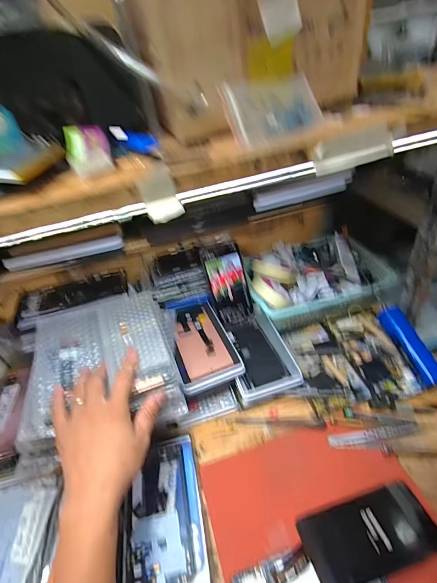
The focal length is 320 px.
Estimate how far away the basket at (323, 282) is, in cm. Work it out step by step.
Endpoints: (252, 300), (385, 261)
Physical span ≈ 29.0 cm
Span in the image = √((385 - 252)² + (300 - 261)²) = 139 px
Distance from the camera = focal length · physical span / span in the image = 320 · 29.0 / 139 = 66.8 cm
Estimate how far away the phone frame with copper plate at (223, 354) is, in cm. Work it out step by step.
Endpoints: (202, 304), (240, 376)
Physical span ≈ 14.2 cm
Span in the image = √((240 - 202)² + (376 - 304)²) = 81 px
Distance from the camera = focal length · physical span / span in the image = 320 · 14.2 / 81 = 56.1 cm
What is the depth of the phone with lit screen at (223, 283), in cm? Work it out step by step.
Endpoints: (217, 243), (237, 324)
Physical span ≈ 15.9 cm
Span in the image = √((237 - 217)² + (324 - 243)²) = 83 px
Distance from the camera = focal length · physical span / span in the image = 320 · 15.9 / 83 = 61.3 cm
